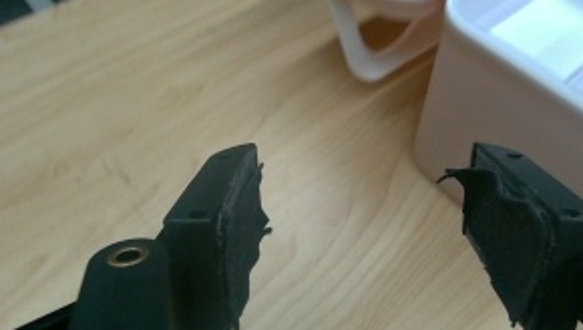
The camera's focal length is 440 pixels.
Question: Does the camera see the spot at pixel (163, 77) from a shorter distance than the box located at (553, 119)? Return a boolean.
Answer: false

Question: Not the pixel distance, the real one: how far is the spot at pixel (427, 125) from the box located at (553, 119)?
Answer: 92 mm

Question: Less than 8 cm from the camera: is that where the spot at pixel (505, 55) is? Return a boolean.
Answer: false

